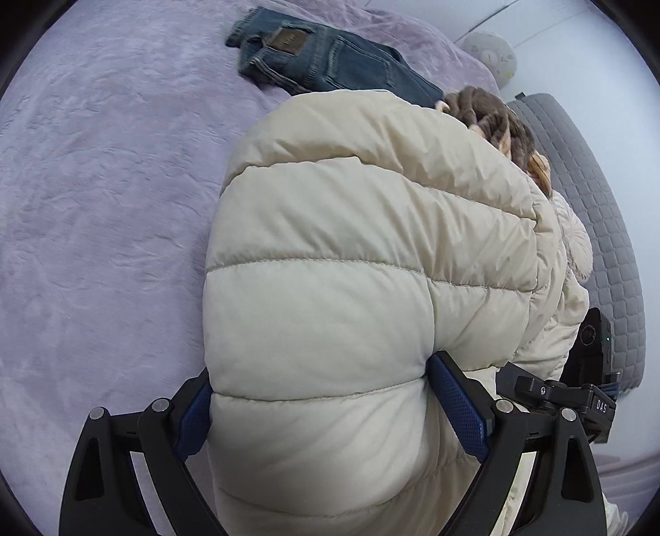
[INFO] further back: the brown-and-cream knit garment seen at (499, 119) or the cream puffer jacket seen at (362, 256): brown-and-cream knit garment
[INFO] distance from the brown-and-cream knit garment seen at (499, 119) to the point at (236, 279) (centimeters): 59
[INFO] distance from camera to the point at (437, 386) (centimeters): 10
[INFO] depth reading for the point at (285, 185) (centimeters): 9
[INFO] the point at (437, 386) ↔ the cream puffer jacket seen at (362, 256) distance (centimeters): 7
[INFO] distance from camera to the point at (236, 279) (centimeters): 9
[INFO] depth reading for the point at (337, 466) (centimeters): 7
[INFO] measured depth of the point at (418, 236) (centimeters): 10
